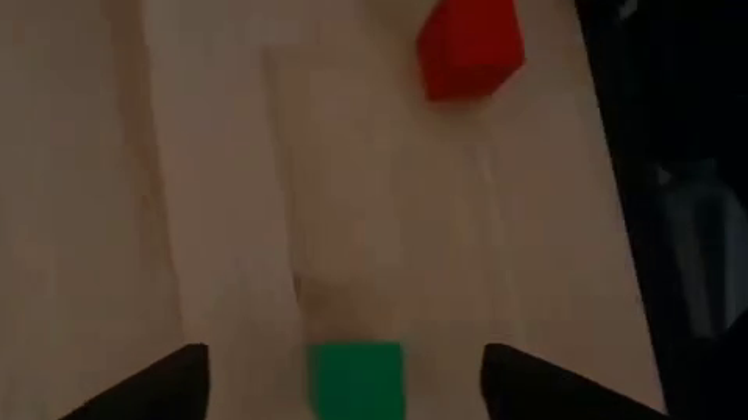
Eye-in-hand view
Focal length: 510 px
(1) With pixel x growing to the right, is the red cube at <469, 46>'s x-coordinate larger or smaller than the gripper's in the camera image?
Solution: larger
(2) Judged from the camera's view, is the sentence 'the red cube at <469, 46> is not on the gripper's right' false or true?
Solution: false
